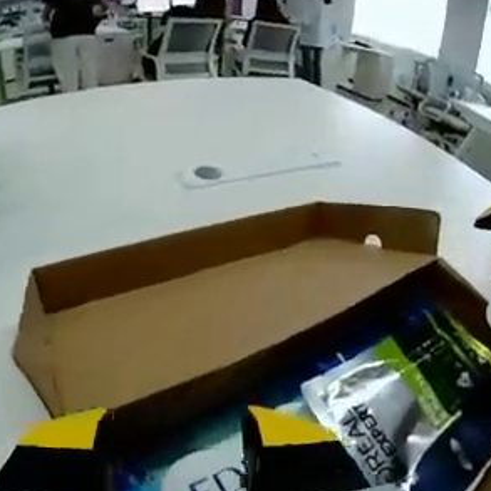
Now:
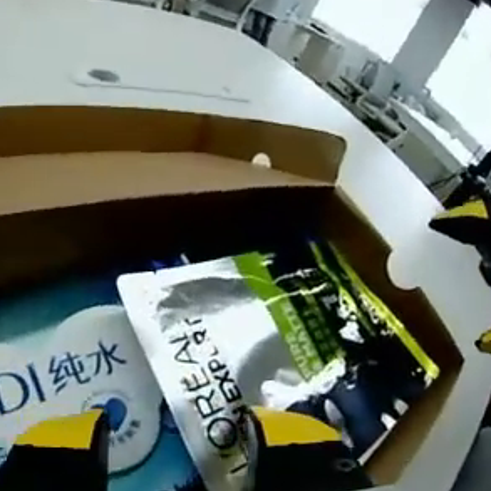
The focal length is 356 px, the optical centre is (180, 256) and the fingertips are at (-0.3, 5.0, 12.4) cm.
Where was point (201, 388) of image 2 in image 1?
[369, 451]
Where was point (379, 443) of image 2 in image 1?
out of view
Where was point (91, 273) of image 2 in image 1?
[273, 377]
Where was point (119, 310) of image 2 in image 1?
[303, 407]
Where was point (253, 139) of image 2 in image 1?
[362, 222]
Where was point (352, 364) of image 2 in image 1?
[467, 405]
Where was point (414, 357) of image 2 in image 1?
out of view
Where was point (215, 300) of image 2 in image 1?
[368, 385]
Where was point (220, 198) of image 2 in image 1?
[358, 304]
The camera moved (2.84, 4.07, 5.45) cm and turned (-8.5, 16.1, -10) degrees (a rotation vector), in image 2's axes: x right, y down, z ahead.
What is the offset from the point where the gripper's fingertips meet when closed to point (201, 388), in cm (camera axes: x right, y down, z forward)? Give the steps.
Match in image 1: (369, 451)
Lens distortion: too large to triangulate
Depth ≈ 12.8 cm
Right of the camera ≈ 0.8 cm
Down from the camera ≈ 5.0 cm
From the fingertips = (right, down, depth) − fingertips = (0.8, 5.0, 12.8) − (-0.3, 5.0, 12.4) = (1.1, 0.0, 0.4) cm
Between the fingers? yes
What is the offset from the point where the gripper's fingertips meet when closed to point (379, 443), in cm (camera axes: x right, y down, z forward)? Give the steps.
Match in image 1: out of view, so can't triangulate
Depth ≈ 13.4 cm
Right of the camera ≈ 9.6 cm
Down from the camera ≈ 9.0 cm
From the fingertips = (right, down, depth) − fingertips = (9.6, 9.0, 13.4) − (-0.3, 5.0, 12.4) = (9.9, 4.0, 1.0) cm
Between the fingers? no
